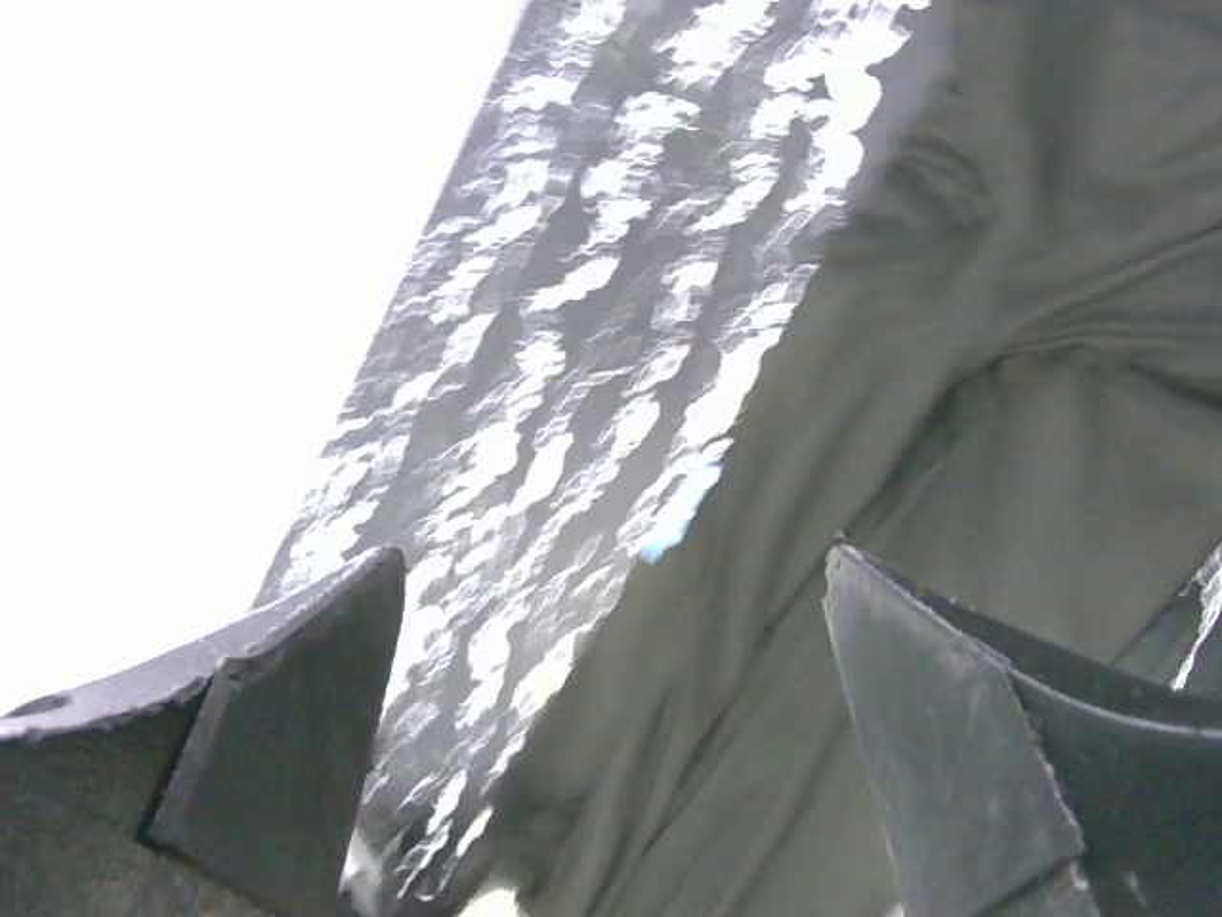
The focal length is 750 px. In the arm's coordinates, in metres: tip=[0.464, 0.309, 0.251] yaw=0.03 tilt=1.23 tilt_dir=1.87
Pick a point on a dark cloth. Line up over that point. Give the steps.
Dark cloth: at (986, 400)
Spot straight below the gripper: (942, 623)
Gap right in the image ≈ 0.032 m
Gap up in the image ≈ 0.099 m
Image right, in the arm's axes = (cos(yaw), sin(yaw)) = (cos(0.03), sin(0.03)) = (1.000, 0.030)
Image up, in the arm's axes = (-sin(yaw), cos(yaw)) = (-0.030, 1.000)
Move = gap right × image right + gap up × image up = 0.032 × (1.000, 0.030) + 0.099 × (-0.030, 1.000) = (0.029, 0.100) m
New position = tip + move = (0.464, 0.309) + (0.029, 0.100) = (0.493, 0.409) m
Length of the move = √(0.029² + 0.100²) = 0.104 m
Lined up before the move (within 0.02 m)? 0.104 ≥ 0.02, so no
